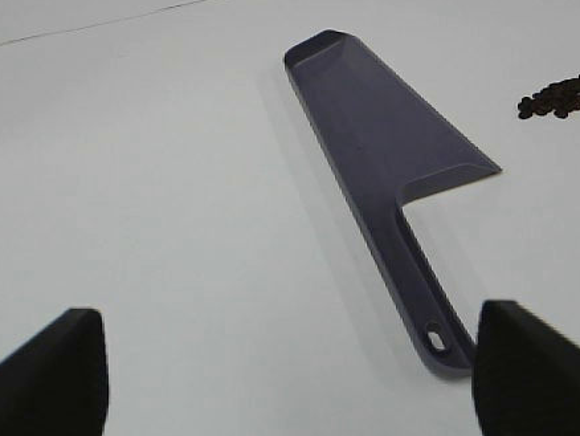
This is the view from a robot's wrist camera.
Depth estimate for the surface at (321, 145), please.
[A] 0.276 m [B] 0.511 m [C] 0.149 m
B
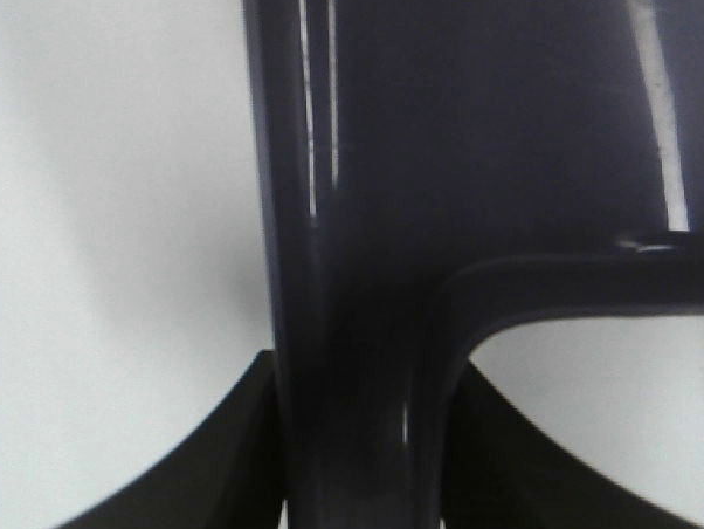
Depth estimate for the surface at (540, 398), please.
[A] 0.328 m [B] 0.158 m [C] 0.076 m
B
